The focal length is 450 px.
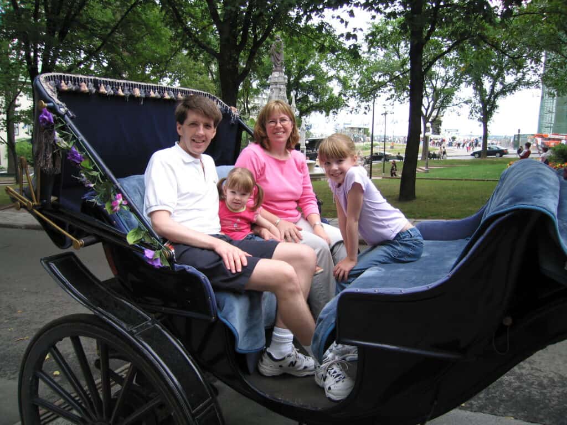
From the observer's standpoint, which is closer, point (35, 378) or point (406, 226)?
point (35, 378)

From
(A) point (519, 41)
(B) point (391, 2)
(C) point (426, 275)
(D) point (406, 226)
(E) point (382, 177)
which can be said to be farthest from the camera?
(E) point (382, 177)

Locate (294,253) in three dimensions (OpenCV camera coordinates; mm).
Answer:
(55, 201, 2178)

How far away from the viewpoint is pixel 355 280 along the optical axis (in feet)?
6.84

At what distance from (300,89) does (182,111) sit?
118 feet

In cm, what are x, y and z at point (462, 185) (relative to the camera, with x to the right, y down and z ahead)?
(607, -91, 1520)

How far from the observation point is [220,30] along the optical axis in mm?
9000

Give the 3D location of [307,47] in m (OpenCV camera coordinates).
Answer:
(0.63, -4.35, 11.77)

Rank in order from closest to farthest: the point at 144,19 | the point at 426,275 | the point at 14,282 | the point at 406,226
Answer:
the point at 426,275, the point at 406,226, the point at 14,282, the point at 144,19

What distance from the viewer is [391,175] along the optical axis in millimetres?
25172

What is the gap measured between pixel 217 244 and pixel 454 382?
111 centimetres

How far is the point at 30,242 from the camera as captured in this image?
784cm

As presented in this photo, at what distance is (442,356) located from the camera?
1439 millimetres

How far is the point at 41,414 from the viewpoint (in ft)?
7.18

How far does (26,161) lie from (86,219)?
0.38 m

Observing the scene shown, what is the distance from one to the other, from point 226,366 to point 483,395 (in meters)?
1.86

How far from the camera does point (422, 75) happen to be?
10.9 m

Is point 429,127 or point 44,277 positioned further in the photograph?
point 429,127

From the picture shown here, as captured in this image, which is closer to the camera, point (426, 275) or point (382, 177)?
point (426, 275)

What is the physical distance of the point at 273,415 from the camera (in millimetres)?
2680

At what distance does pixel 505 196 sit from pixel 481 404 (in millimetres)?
1835

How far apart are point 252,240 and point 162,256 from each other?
61cm

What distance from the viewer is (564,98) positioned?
5497cm
